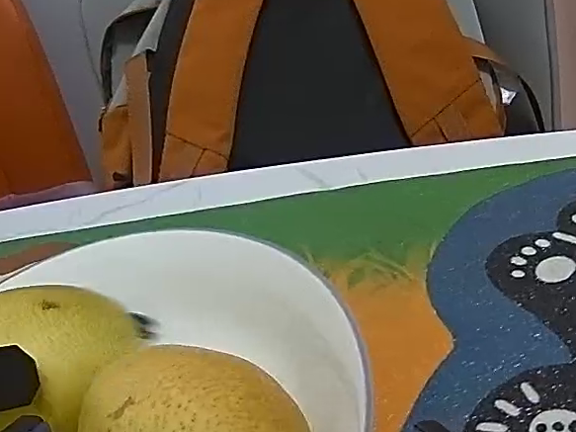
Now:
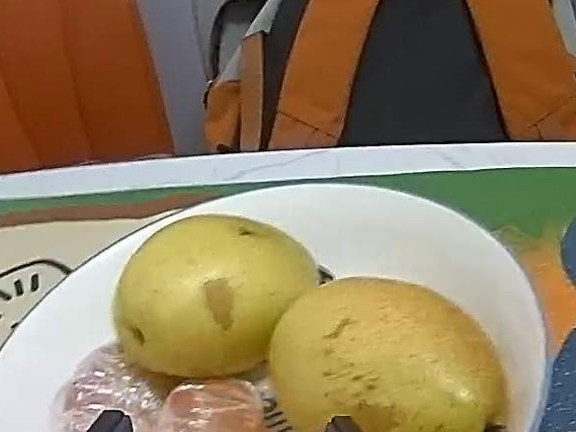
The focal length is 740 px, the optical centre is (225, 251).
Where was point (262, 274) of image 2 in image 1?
[66, 349]
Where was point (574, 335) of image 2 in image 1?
[435, 378]
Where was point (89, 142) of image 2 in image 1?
[6, 178]
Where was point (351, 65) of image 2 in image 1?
[235, 77]
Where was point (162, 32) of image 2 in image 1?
[68, 56]
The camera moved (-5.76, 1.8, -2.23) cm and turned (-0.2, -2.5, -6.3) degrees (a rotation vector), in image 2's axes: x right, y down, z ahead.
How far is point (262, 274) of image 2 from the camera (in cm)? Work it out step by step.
Match in image 1: (66, 349)
Lens distortion: small
Corrected for the turn = (66, 349) rotated by (0.2, 2.5, 6.3) degrees = (90, 329)
Parallax in x = 90 - 262 = -172 px
Pixels from centre = 90 - 225 = -135 px
Depth = (focal length * move right - pixels from centre * move ahead) / parallax = (740 * (-5.76) - (-135) * (-2.23)) / (-172) = (-4262.4 - 301.05) / (-172) = -4563.45 / (-172) = 26.5 cm
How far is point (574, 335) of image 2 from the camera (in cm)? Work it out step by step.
Match in image 1: (435, 378)
Lens distortion: too large to triangulate
Depth ~ 26.0 cm
